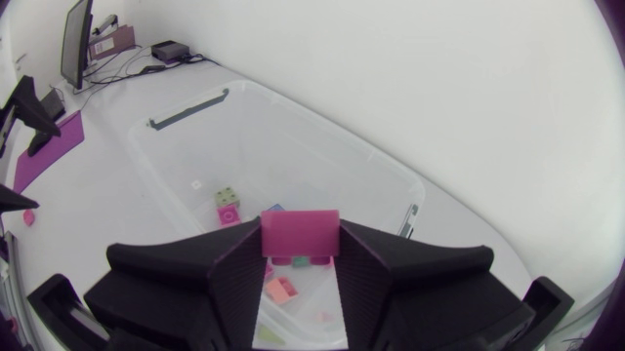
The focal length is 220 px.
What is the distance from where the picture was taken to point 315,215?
3.44 inches

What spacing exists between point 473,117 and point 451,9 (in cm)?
22.6

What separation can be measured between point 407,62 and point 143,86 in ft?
2.647

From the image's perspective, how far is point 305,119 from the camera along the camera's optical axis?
25.9cm

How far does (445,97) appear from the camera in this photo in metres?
0.377

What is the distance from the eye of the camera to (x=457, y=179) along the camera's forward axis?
440mm

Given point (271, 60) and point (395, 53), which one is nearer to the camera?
point (395, 53)

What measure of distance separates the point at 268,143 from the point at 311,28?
35.8cm

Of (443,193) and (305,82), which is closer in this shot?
(443,193)

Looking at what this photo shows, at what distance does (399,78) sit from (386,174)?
30.5 centimetres

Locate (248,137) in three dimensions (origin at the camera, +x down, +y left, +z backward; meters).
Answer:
(-0.041, 0.086, -0.340)

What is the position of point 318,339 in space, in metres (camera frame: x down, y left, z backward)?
(0.099, -0.009, -0.096)

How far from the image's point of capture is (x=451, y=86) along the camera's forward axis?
358 millimetres

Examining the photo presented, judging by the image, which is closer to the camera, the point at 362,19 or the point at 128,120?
the point at 362,19

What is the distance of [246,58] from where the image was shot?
0.669m

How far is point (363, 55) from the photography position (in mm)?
445

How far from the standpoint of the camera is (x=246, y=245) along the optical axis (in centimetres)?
6.7
